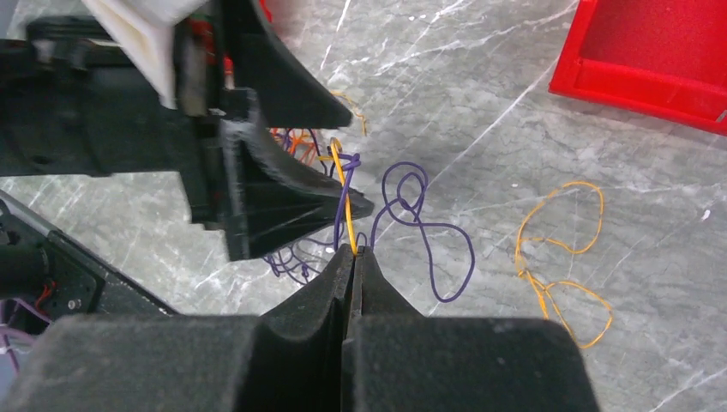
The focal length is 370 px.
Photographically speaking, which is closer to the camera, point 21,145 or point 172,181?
point 21,145

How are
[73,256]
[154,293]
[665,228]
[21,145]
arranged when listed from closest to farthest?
[21,145] → [665,228] → [154,293] → [73,256]

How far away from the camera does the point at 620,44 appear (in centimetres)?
28.6

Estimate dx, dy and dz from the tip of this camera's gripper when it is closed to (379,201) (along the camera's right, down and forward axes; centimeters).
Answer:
(1.4, -2.1, 18.8)

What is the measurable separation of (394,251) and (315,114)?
14.3cm

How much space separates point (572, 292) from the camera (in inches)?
11.16

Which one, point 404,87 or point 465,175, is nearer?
point 465,175

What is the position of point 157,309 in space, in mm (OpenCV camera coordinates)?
(-233, 115, 405)

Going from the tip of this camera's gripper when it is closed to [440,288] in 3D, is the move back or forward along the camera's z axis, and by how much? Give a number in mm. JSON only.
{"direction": "forward", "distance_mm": 165}

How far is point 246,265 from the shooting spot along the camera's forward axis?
1.229ft

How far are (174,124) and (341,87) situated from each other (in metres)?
0.232

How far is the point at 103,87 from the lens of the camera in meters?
0.149

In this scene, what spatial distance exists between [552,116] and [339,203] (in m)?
0.202

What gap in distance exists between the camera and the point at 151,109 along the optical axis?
15.3cm

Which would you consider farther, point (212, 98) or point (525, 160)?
point (525, 160)

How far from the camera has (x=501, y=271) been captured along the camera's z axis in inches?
11.83

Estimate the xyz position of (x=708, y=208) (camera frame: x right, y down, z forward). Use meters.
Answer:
(0.241, 0.003, 0.262)

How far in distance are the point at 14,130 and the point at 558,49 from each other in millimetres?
346

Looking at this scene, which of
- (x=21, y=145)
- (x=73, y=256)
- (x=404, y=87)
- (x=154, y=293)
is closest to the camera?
(x=21, y=145)

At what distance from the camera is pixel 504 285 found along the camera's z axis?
299 mm

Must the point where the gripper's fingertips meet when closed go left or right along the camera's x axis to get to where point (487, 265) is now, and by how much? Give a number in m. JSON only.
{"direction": "right", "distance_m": 0.102}

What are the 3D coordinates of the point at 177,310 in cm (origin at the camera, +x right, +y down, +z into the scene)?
(-20.7, 11.4, 39.7)

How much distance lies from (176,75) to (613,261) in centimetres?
30.5

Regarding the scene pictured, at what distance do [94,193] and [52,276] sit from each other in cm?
11.1

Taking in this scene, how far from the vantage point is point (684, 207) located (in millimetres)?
266

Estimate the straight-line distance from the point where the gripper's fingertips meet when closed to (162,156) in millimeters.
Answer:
97

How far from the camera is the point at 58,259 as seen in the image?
44.4 centimetres
